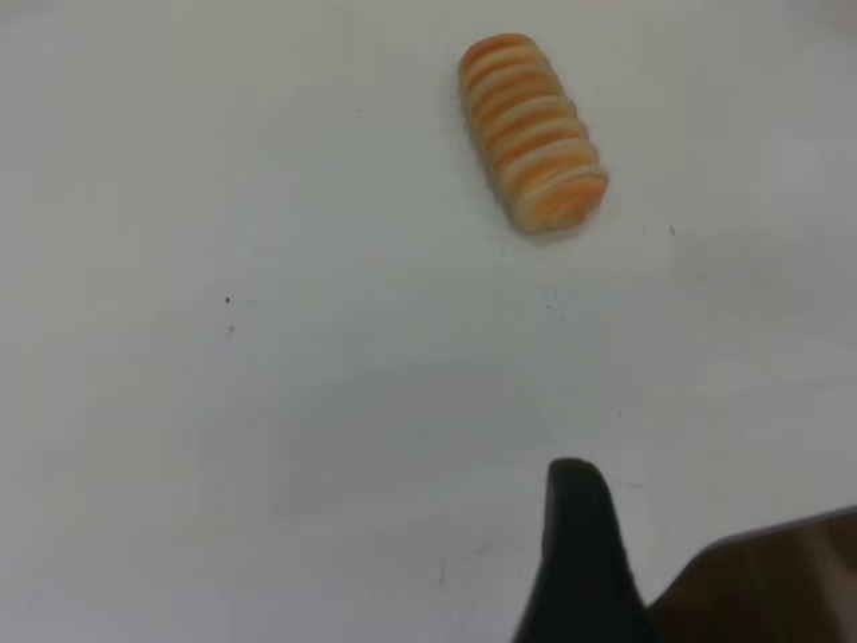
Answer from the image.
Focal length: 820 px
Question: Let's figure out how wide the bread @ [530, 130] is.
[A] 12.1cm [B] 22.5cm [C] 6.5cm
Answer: C

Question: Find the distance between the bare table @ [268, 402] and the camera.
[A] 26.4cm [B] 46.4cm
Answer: B

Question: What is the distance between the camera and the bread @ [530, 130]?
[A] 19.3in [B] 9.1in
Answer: A

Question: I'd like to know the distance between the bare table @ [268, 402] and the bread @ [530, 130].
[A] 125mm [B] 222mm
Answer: B

